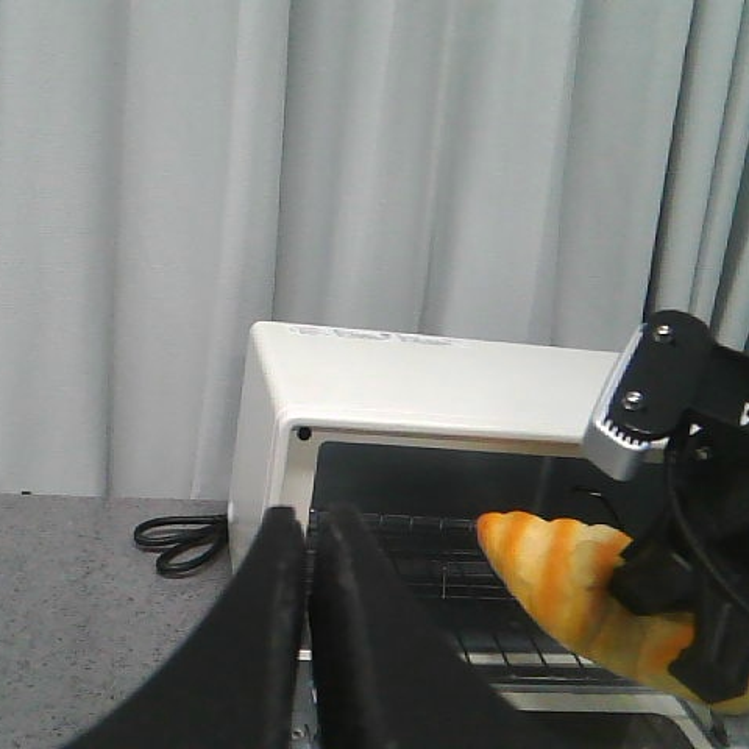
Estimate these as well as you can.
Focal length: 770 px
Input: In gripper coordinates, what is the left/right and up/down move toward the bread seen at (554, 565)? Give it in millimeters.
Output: 122 mm right and 165 mm down
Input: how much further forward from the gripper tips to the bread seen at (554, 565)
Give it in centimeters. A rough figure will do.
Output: 22 cm
